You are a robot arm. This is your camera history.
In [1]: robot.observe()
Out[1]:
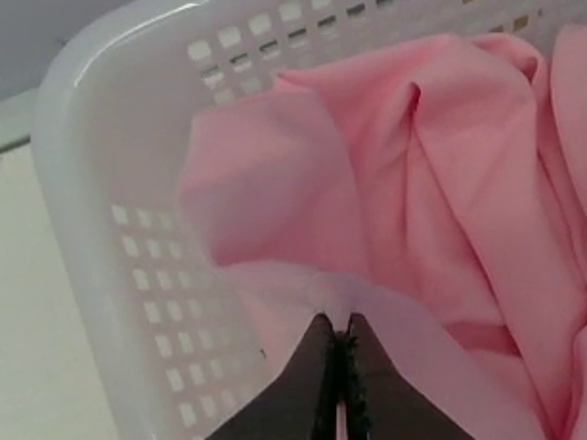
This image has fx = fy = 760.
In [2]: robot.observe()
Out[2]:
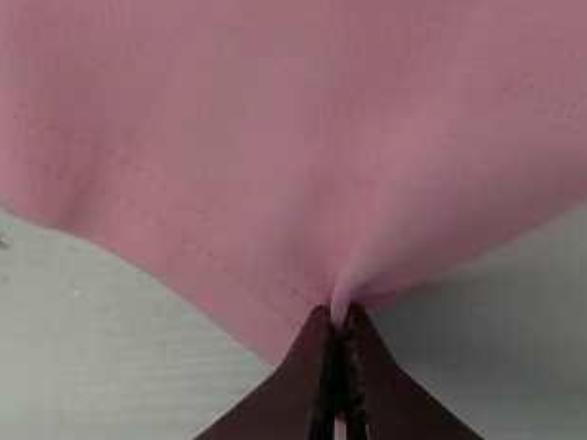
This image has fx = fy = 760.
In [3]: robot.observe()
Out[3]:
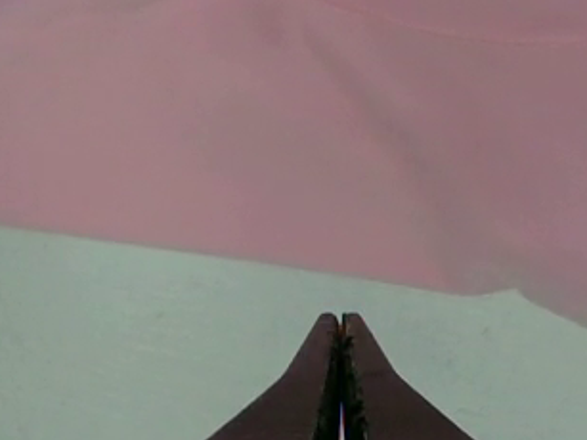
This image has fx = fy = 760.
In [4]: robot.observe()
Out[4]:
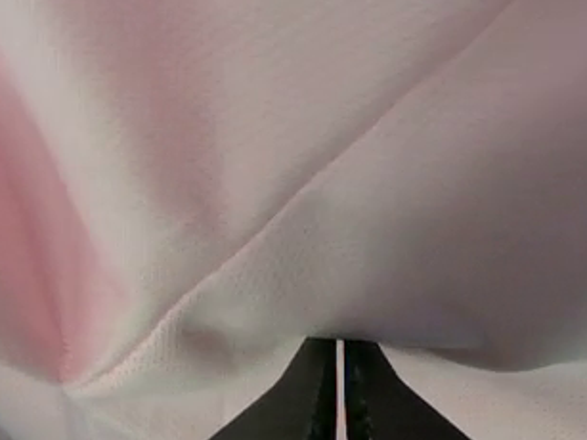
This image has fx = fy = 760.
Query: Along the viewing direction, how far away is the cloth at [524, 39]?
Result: 110 mm.
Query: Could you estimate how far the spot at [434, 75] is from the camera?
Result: 118 mm.
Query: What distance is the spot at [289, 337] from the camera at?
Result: 166 mm.
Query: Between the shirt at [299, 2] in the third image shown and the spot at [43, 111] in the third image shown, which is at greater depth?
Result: The spot at [43, 111] in the third image shown.
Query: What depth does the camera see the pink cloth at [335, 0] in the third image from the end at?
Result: 120 mm.
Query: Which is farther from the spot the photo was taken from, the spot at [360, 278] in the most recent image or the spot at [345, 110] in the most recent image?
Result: The spot at [360, 278] in the most recent image.
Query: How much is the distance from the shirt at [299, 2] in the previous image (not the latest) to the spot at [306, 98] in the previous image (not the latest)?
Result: 33 mm.
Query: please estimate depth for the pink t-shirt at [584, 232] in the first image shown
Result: 253 mm.
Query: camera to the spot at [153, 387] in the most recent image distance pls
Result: 189 mm.
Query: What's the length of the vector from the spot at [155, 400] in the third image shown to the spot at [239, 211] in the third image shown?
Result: 97 mm.
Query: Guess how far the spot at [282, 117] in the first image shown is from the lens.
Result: 242 mm.
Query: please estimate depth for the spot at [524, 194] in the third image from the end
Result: 121 mm.
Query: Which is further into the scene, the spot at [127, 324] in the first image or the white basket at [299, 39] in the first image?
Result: The white basket at [299, 39] in the first image.
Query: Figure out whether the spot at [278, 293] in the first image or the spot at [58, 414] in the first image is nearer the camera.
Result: The spot at [278, 293] in the first image.
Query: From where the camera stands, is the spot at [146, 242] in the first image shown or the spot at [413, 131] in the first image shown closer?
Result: The spot at [146, 242] in the first image shown.
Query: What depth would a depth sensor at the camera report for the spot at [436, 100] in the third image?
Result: 252 mm.
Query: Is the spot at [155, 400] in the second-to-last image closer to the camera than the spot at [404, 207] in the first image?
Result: Nope.
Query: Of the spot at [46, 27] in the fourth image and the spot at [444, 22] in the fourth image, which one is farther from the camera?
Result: The spot at [46, 27] in the fourth image.
